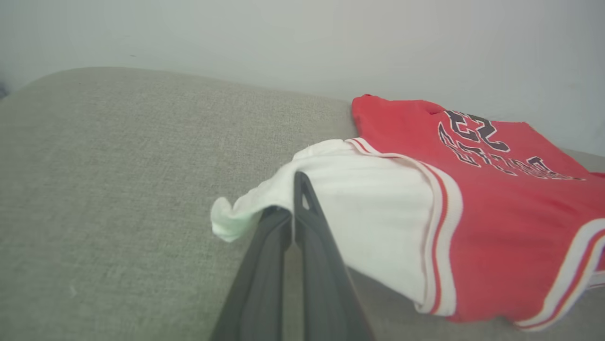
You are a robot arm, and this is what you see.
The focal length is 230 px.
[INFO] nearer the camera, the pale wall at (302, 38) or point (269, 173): point (269, 173)
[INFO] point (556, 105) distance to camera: 47.3 centimeters
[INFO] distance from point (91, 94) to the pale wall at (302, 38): 31.9 centimeters
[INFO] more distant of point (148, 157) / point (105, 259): point (148, 157)
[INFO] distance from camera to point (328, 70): 44.6 centimeters
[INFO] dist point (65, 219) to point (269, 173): 13.8 centimeters
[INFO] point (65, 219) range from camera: 14.3 centimeters
